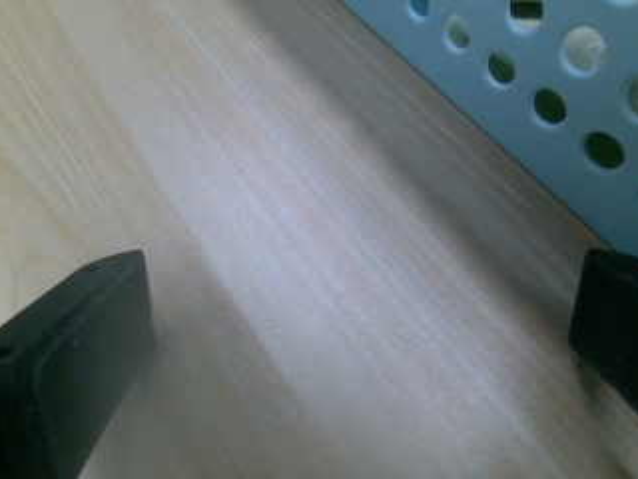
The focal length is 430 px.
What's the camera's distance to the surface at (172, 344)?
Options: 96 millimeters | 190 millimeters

96 millimeters

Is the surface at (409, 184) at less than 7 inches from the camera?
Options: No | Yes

Yes

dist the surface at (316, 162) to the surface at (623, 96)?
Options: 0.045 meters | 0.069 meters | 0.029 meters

0.069 meters

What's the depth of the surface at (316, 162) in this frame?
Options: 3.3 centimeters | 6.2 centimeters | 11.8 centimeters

11.8 centimeters

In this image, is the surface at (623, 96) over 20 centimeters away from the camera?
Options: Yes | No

No

